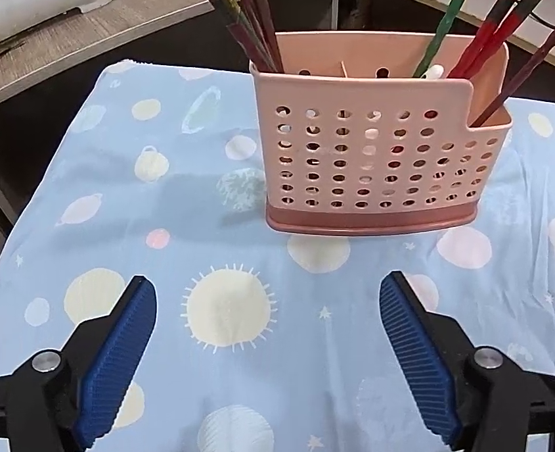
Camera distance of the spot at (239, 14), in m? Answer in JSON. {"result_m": 0.195}
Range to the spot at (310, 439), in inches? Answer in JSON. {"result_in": 9.2}
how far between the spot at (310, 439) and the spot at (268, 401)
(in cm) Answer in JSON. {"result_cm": 3.8}
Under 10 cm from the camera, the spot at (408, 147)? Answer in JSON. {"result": false}
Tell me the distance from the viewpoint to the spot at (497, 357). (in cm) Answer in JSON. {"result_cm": 7.7}
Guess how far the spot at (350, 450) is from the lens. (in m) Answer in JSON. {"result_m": 0.226}
